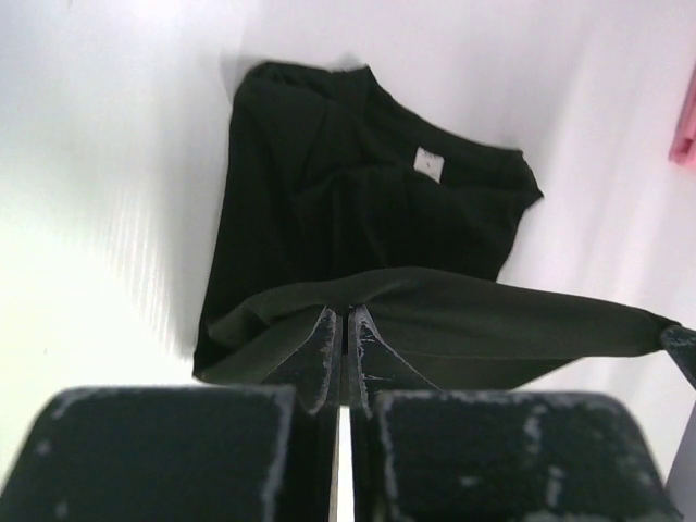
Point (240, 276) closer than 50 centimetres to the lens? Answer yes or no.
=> yes
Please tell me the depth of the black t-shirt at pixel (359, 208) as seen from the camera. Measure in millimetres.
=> 307 millimetres
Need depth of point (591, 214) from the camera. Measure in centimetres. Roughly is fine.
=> 43 centimetres
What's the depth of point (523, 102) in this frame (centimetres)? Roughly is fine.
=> 36 centimetres
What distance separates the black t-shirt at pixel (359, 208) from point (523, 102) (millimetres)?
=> 180 millimetres
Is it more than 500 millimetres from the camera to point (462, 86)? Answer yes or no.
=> no
